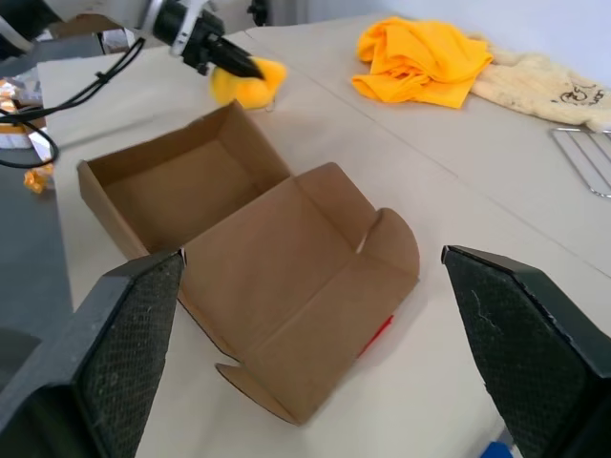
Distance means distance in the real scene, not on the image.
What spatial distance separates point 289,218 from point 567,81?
0.523 m

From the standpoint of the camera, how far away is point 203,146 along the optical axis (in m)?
0.360

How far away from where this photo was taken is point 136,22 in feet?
1.212

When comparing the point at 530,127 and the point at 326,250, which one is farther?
the point at 530,127

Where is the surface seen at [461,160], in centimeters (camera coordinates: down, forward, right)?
(-8.1, 45.0, 19.1)

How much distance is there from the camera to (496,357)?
0.077m

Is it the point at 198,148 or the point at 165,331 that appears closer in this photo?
the point at 165,331

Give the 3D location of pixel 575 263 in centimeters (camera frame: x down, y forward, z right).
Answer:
(3.1, 32.8, 24.0)

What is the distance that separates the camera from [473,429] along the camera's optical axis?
0.739 ft

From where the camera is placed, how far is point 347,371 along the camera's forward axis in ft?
0.830

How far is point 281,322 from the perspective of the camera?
27.8 centimetres

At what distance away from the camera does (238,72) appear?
0.443m

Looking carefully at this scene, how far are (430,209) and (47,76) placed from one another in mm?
620

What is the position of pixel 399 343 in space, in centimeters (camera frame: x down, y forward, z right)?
(8.3, 26.9, 7.0)

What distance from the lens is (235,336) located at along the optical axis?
26.0 centimetres

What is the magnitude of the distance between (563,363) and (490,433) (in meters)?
0.204

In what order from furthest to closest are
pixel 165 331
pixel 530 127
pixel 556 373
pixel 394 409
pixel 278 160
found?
pixel 530 127 > pixel 278 160 > pixel 394 409 > pixel 165 331 > pixel 556 373

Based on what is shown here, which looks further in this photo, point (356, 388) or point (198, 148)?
point (198, 148)

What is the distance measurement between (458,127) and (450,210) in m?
0.189

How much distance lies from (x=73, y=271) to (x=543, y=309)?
33.8 cm

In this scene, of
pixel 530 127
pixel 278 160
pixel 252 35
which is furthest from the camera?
pixel 252 35

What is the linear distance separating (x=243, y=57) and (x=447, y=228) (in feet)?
0.963

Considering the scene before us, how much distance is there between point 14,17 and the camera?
0.313 m
